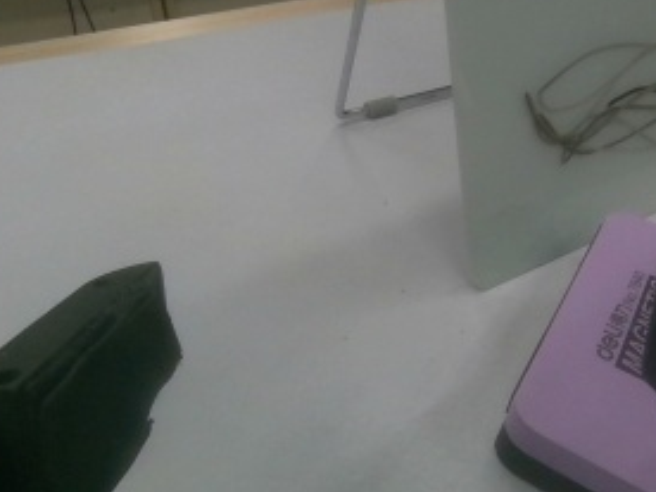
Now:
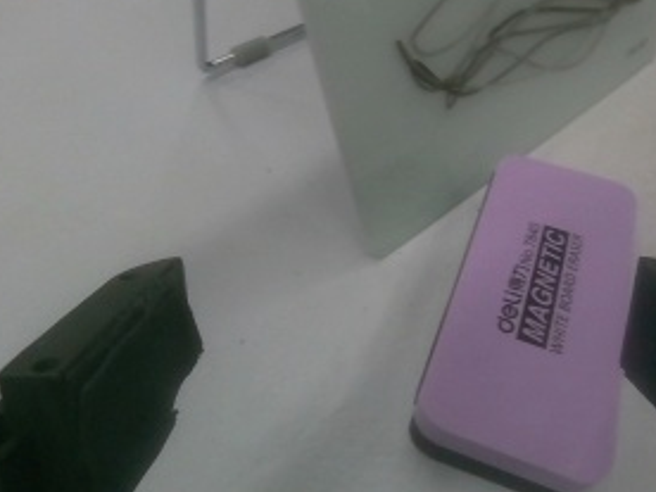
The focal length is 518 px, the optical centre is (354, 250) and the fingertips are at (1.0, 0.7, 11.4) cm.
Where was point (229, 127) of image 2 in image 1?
[355, 164]
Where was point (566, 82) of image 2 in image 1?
out of view
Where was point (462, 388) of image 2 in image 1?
[557, 399]
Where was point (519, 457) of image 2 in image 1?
[611, 472]
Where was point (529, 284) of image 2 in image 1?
[631, 322]
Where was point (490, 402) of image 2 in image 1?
[585, 417]
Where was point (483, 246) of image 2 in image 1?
[586, 284]
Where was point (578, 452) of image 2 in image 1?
out of view
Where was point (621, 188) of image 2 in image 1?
out of view
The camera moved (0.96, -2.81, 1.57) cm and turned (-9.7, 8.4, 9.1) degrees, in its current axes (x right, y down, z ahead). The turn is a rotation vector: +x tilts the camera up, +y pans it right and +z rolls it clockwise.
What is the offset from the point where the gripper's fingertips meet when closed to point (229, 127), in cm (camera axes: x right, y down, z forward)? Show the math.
Same point in image 1: (355, 164)
Lens distortion: small
Corrected for the turn = (355, 164) rotated by (9.7, -8.4, -9.1) degrees = (255, 76)
Disparity in y = 76 − 127 = -51 px
Pixels from centre = 76 − 250 = -174 px
Depth = (focal length × move down − pixels from centre × move ahead) / disparity = (518 × (-2.81) − (-174) × 1.57) / (-51) = (-1455.58 − (-273.18)) / (-51) = -1182.4 / (-51) = 23.2 cm
Right of the camera = (x − centre x) × depth / focal length = (229 − 354) × 23.2 / 518 = -5.6 cm
Down from the camera = (y − centre y) × depth / focal length = (127 − 250) × 23.2 / 518 = -5.5 cm
From the fingertips = (right, down, depth) − fingertips = (-5.6, -5.5, 23.2) − (1.0, 0.7, 11.4) = (-6.6, -6.2, 11.8) cm
If I closed now, would that point be between the fingertips? no
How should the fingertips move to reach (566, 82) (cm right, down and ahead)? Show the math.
Same point in image 1: out of view, so can't triangulate
Estimated depth ≈ 23.5 cm
Right of the camera = (x − centre x) × depth / focal length = (566 − 354) × 23.5 / 518 = 9.6 cm
Down from the camera = (y − centre y) × depth / focal length = (82 − 250) × 23.5 / 518 = -7.6 cm
From the fingertips = (right, down, depth) − fingertips = (9.6, -7.6, 23.5) − (1.0, 0.7, 11.4) = (8.6, -8.3, 12.1) cm
If I closed now, would that point be between the fingertips? no
